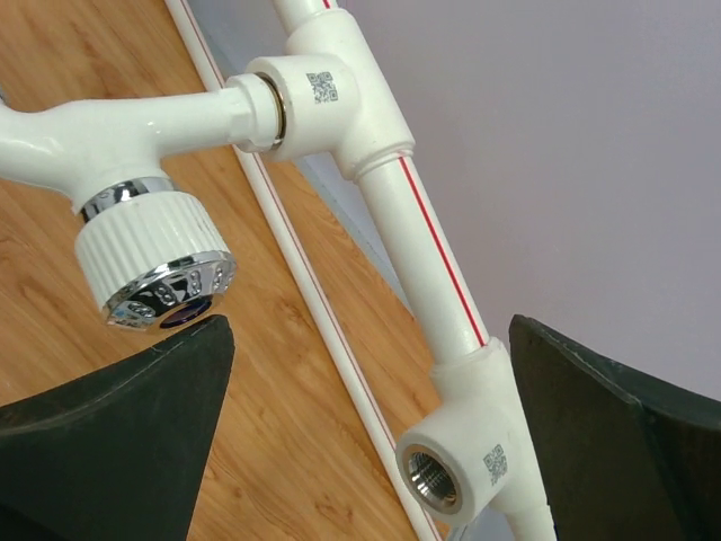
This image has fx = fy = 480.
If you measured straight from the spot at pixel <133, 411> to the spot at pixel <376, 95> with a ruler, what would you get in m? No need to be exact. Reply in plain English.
Close to 0.14 m.

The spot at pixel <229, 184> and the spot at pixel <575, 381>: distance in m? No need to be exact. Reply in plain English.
Estimated: 0.56 m.

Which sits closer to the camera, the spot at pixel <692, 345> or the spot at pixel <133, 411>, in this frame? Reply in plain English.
The closer one is the spot at pixel <133, 411>.

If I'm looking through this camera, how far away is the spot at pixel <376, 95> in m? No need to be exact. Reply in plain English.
Somewhere near 0.18 m.

